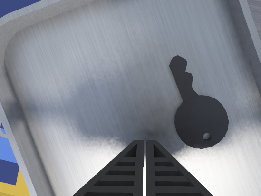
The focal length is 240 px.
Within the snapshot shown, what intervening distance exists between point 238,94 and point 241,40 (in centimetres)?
2.7

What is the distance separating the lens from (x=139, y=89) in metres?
0.122

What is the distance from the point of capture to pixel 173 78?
0.119 m

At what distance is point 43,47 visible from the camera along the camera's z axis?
127 millimetres

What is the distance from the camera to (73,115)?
127 millimetres

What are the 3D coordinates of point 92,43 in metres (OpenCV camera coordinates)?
(-0.019, -0.028, 0.123)

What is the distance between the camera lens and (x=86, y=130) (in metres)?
0.126

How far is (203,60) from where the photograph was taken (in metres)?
0.117

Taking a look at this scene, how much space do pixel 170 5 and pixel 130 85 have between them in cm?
4.5

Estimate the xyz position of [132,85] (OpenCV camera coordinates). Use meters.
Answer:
(0.001, -0.006, 0.122)

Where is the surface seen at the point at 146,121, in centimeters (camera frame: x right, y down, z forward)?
(0.8, 1.2, 12.2)

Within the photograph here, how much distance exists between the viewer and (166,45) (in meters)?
0.119

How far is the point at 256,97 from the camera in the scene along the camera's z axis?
115 millimetres

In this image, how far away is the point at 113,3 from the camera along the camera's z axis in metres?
0.121
